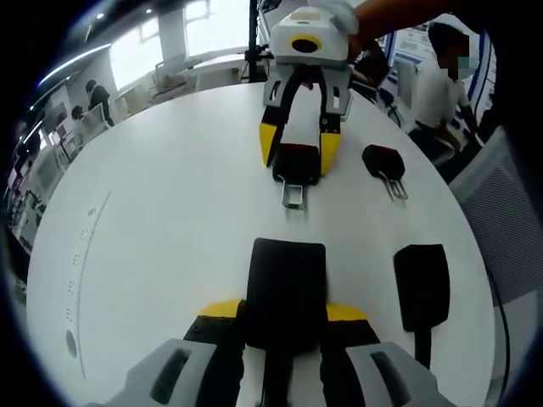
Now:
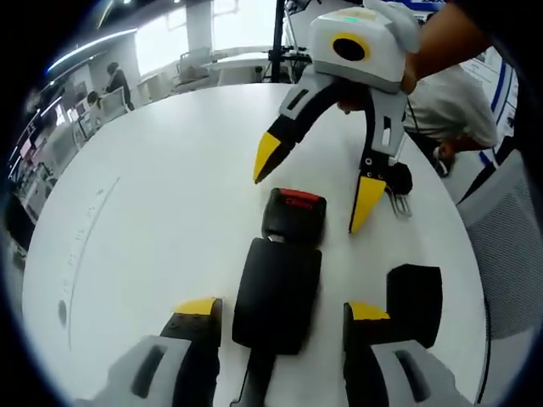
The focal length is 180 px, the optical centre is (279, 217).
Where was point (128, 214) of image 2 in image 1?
[121, 229]
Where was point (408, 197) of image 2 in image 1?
[402, 181]
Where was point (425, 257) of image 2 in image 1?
[425, 236]
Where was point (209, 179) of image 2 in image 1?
[202, 183]
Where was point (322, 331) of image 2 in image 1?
hidden
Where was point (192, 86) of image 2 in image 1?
[170, 95]
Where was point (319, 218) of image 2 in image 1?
moved
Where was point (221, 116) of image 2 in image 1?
[204, 120]
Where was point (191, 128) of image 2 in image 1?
[175, 135]
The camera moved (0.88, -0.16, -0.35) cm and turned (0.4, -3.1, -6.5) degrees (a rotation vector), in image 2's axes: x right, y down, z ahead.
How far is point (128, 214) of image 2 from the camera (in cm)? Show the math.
Same point in image 1: (121, 229)
Lens distortion: too large to triangulate
Estimated depth ~ 16.9 cm
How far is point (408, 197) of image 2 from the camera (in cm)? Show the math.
Same point in image 1: (402, 181)
Lens distortion: too large to triangulate
Estimated depth ~ 19.6 cm
